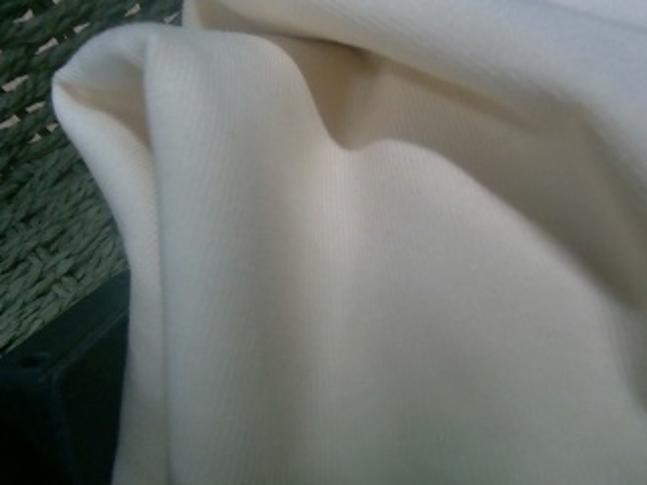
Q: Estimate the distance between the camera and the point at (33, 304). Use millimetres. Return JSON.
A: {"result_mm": 129}
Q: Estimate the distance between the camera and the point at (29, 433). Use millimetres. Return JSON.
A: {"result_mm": 58}
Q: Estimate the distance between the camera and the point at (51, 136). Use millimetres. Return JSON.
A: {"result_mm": 139}
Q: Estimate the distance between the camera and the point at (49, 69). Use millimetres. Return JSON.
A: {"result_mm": 122}
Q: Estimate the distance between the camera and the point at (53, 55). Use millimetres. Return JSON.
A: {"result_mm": 120}
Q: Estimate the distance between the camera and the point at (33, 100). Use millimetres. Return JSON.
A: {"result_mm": 126}
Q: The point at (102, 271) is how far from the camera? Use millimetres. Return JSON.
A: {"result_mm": 132}
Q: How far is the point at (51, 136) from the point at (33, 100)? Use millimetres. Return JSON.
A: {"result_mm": 15}
